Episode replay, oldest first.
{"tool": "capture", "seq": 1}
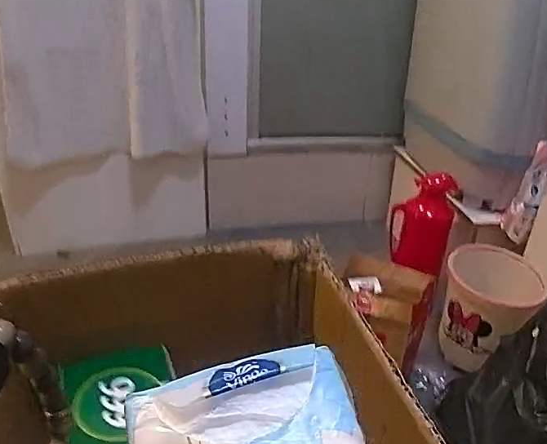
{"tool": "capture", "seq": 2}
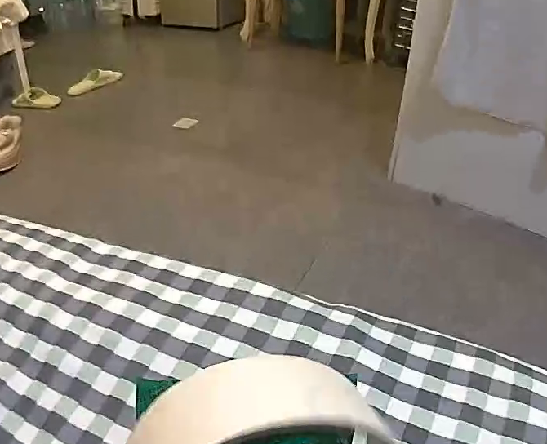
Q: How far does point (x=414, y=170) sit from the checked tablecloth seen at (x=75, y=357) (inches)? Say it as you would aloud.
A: fifty-one inches
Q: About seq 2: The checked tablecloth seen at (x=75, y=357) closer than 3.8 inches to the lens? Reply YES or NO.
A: NO
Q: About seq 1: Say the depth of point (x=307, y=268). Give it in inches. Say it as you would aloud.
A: thirteen inches
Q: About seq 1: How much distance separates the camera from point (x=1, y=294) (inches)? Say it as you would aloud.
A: eleven inches
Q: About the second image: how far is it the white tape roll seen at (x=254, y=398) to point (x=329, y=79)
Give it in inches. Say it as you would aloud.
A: eighty-five inches
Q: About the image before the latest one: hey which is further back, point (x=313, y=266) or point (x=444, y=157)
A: point (x=444, y=157)
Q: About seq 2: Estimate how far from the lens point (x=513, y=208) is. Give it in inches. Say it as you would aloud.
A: fifty-one inches
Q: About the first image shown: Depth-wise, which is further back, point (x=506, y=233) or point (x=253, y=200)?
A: point (x=253, y=200)
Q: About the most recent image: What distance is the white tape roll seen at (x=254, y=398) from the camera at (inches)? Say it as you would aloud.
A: four inches
